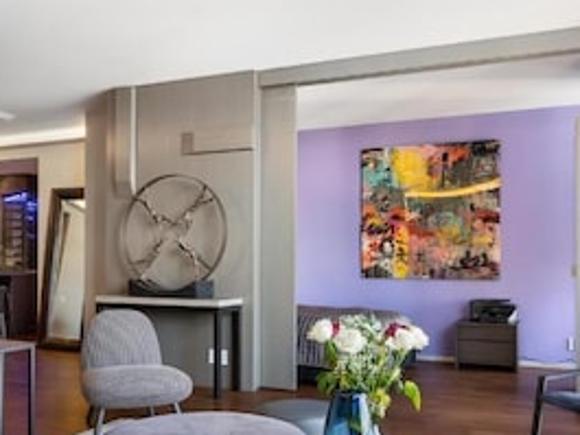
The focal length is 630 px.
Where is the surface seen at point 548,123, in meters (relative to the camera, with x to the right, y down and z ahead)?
(2.66, -0.96, 6.83)

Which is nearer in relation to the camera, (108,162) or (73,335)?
(108,162)

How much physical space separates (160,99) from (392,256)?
10.6 feet

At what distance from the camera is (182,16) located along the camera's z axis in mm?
4171

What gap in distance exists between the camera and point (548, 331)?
6.70 meters

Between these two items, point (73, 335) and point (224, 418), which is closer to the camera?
point (224, 418)

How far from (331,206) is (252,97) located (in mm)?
2588

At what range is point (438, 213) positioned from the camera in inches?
281

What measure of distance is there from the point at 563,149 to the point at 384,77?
251cm

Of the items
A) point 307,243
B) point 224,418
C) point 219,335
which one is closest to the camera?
point 224,418

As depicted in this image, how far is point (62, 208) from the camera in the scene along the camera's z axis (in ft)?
27.2

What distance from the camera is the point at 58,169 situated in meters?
8.30

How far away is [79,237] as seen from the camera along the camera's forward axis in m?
8.44

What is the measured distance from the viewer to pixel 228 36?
180 inches

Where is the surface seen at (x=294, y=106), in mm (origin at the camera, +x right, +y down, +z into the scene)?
(18, -939, 5445)

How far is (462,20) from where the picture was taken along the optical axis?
438 centimetres

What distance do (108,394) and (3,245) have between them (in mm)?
6188

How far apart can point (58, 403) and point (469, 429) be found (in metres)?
3.07

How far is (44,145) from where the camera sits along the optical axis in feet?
27.6

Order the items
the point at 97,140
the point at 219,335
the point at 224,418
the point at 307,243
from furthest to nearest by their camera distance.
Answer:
1. the point at 307,243
2. the point at 97,140
3. the point at 219,335
4. the point at 224,418

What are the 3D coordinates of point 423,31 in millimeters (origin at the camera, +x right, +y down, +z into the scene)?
(921, -1297, 4589)

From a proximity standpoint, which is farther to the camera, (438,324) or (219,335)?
(438,324)

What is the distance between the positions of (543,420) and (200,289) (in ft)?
9.12
